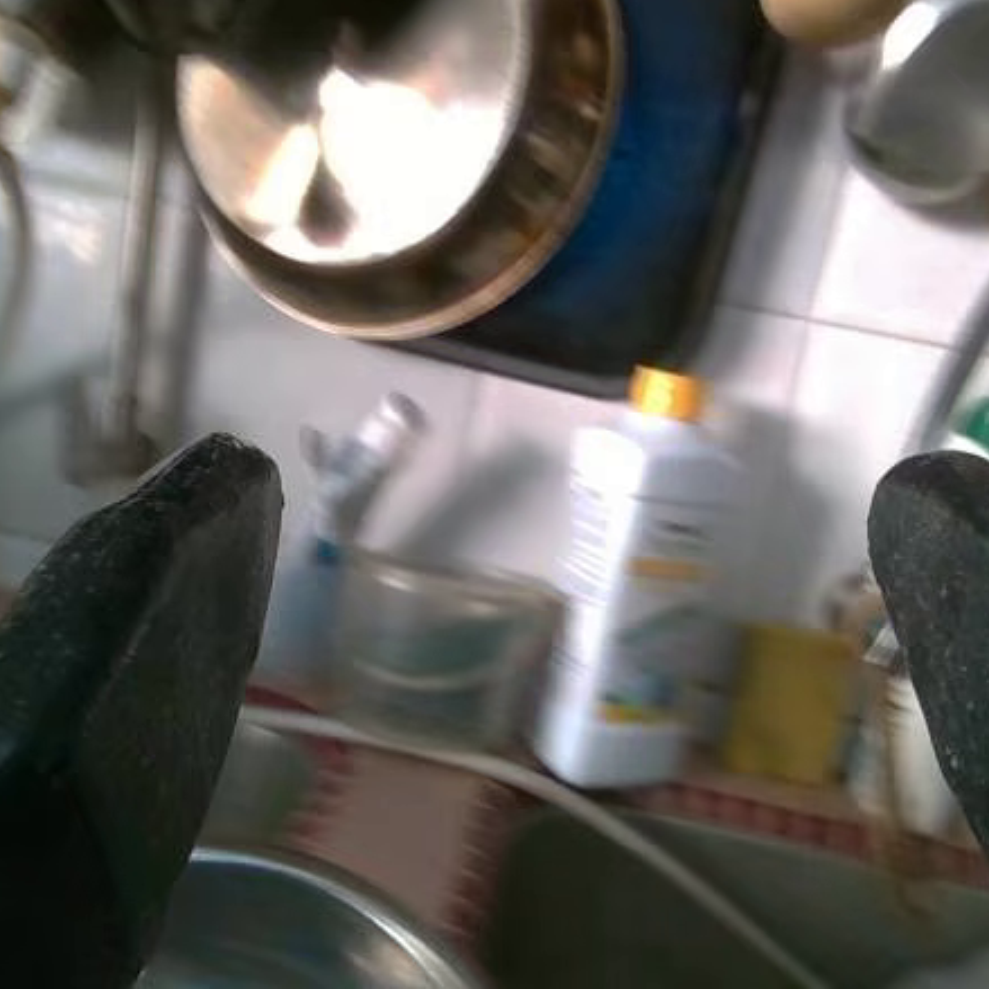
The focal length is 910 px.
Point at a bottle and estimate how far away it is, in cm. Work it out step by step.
Location: (656, 487)
Edge pixels: (614, 786), (668, 372)
Size in pixels = sqrt((668 - 614)^2 + (786 - 372)^2) = 418 px
Actual size ≈ 22.6 cm
Depth = focal length * actual size / size in pixels = 910 * 22.6 / 418 = 49.2 cm
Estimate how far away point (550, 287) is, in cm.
51.4
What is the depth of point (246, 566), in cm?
8.9
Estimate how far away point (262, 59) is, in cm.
50.7
